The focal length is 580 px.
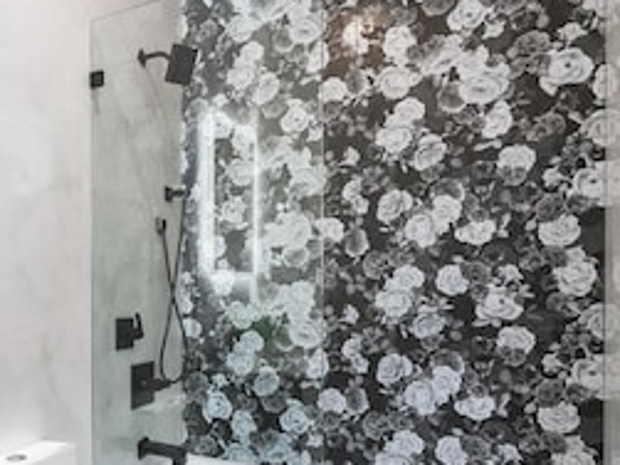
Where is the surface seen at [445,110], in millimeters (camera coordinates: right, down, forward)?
(444, -431, 2437)

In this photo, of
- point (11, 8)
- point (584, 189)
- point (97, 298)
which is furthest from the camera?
point (584, 189)

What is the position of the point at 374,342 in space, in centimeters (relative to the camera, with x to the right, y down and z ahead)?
(22, 44, 242)

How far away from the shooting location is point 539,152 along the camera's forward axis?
7.73 feet

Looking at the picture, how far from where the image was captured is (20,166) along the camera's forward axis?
61.4 inches

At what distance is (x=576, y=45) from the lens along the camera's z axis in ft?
7.74

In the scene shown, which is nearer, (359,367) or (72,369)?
(72,369)

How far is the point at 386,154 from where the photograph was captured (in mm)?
2475

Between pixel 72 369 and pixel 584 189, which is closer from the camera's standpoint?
pixel 72 369

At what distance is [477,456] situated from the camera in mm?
2291

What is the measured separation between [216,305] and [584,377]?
4.12 ft

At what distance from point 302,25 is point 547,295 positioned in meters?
1.27

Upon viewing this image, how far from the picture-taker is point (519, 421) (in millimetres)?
2280

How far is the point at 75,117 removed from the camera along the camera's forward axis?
6.04 feet

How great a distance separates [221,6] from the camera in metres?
2.31

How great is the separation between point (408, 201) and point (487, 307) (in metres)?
0.48

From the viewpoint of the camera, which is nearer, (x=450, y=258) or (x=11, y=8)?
(x=11, y=8)

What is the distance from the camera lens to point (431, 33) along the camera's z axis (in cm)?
248

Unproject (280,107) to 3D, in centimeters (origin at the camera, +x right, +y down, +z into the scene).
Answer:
(-14, -44, 221)

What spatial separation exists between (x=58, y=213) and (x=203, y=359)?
2.80ft

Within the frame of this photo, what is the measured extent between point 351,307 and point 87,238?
43.4 inches

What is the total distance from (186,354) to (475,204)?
3.93ft

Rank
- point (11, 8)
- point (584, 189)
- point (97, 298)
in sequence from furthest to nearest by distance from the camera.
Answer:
point (584, 189)
point (97, 298)
point (11, 8)
